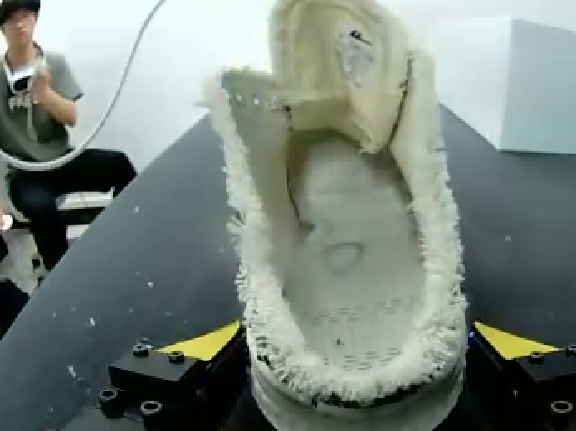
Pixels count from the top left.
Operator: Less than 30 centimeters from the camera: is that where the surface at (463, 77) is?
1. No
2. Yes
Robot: 1.
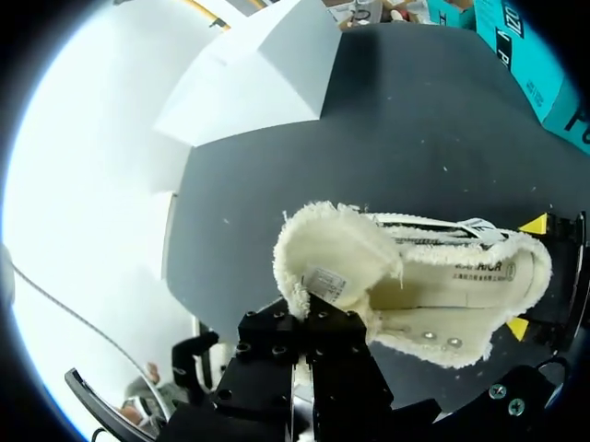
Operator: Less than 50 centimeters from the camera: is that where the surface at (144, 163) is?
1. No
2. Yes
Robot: 1.
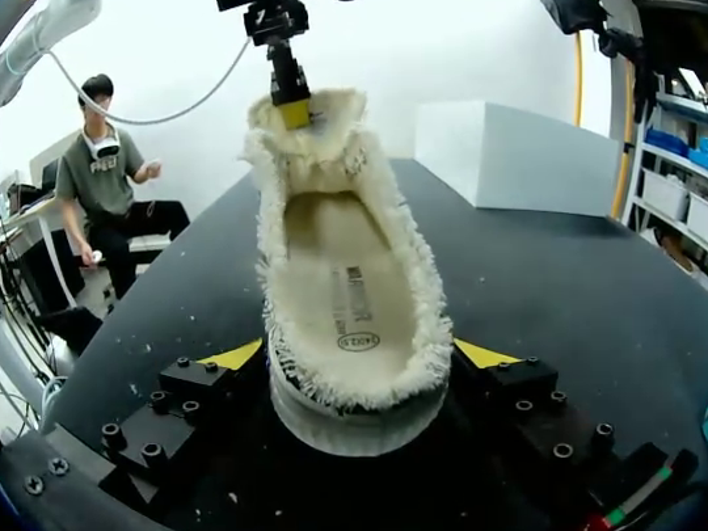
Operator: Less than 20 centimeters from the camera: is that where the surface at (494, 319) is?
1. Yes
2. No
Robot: 1.
